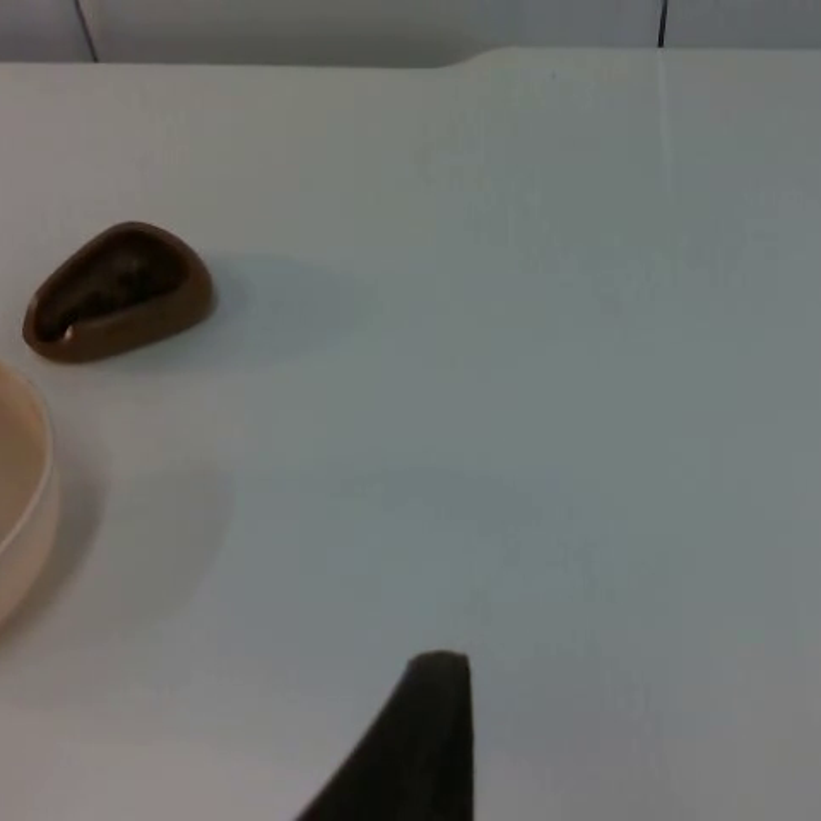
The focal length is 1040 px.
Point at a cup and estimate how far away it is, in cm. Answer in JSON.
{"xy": [2, 496], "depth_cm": 46.8}
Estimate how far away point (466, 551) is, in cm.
45.3
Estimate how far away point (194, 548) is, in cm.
45.5
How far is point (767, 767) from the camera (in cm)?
39.0
